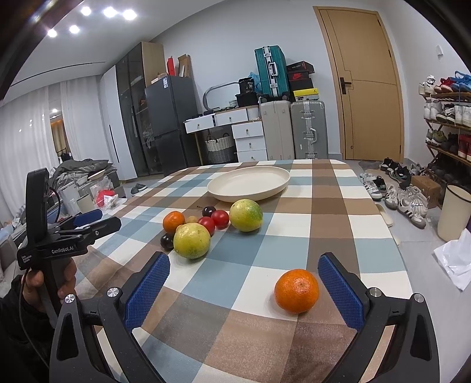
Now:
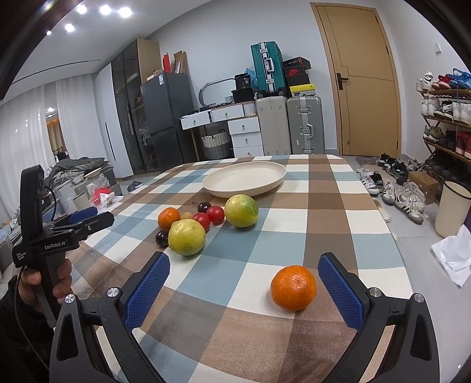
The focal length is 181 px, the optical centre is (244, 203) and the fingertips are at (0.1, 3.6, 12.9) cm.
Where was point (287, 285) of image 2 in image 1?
[291, 288]
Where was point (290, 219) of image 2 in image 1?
[294, 223]
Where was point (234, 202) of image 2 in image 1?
[238, 207]
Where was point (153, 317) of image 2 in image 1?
[157, 318]
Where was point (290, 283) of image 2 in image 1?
[294, 286]
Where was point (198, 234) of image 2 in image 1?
[203, 237]
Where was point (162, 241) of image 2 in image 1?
[167, 244]
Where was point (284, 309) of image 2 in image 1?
[288, 312]
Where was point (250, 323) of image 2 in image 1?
[253, 325]
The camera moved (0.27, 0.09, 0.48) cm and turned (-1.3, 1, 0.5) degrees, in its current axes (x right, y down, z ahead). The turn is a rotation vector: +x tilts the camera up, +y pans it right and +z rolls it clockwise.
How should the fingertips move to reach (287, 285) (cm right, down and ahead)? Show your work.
Match in image 1: (291, 288)
Lens distortion: too large to triangulate
Depth by eye ≈ 16.3 cm
Right of the camera ≈ 4.3 cm
Down from the camera ≈ 8.1 cm
From the fingertips = (right, down, depth) - fingertips = (4.3, 8.1, 16.3) - (0.1, 3.6, 12.9) = (4.2, 4.5, 3.4) cm
Between the fingers? no
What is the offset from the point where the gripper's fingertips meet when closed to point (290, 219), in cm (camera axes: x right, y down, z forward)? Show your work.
Match in image 1: (294, 223)
Lens distortion: small
With the camera's turn undone = (294, 223) rotated by (1.3, -1, -0.5) degrees = (291, 218)
Shift in x = 291 - 290 = 1 px, too small to triangulate
Depth by eye ≈ 32.6 cm
Right of the camera ≈ 8.6 cm
Down from the camera ≈ 2.9 cm
From the fingertips = (right, down, depth) - fingertips = (8.6, 2.9, 32.6) - (0.1, 3.6, 12.9) = (8.5, -0.7, 19.7) cm
Between the fingers? no
